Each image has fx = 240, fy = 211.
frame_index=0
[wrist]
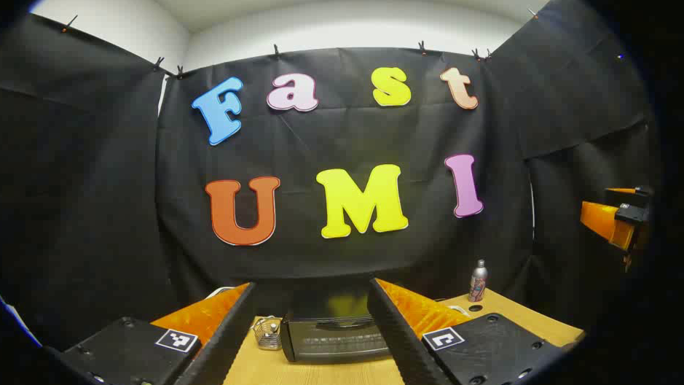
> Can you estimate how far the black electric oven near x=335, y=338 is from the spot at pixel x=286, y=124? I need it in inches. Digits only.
33.6
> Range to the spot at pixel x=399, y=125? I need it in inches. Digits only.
36.2
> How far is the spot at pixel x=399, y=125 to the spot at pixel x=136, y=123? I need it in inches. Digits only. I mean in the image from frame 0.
43.7
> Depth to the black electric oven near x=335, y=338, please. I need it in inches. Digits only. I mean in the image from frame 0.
16.8
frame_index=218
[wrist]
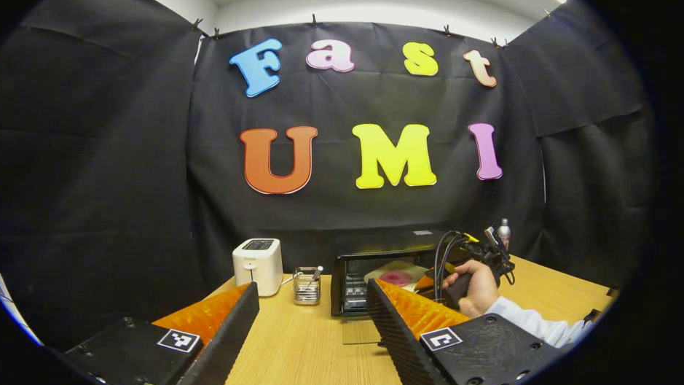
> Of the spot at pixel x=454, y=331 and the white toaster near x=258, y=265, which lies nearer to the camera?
spot at pixel x=454, y=331
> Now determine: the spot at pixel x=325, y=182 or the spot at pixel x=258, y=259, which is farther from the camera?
spot at pixel x=325, y=182
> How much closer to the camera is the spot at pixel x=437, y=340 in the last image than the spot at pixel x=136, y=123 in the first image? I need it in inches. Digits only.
22.1
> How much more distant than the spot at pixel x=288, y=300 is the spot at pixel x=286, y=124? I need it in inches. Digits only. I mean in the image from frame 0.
4.6
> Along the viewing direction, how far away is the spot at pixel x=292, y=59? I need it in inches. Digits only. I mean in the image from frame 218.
34.1
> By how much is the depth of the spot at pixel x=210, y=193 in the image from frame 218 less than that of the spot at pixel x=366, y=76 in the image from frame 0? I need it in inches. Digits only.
5.5
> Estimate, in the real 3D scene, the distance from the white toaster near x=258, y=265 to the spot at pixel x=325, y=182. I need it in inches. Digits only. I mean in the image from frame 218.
16.9
